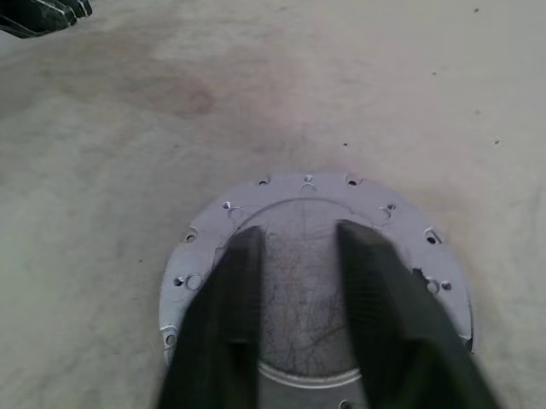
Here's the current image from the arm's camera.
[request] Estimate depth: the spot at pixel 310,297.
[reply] 0.094 m
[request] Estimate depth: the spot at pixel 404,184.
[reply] 0.161 m
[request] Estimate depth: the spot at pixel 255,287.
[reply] 0.076 m
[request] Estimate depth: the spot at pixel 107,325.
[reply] 0.134 m
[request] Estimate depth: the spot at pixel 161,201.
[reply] 0.164 m
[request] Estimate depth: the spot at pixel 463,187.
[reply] 0.158 m
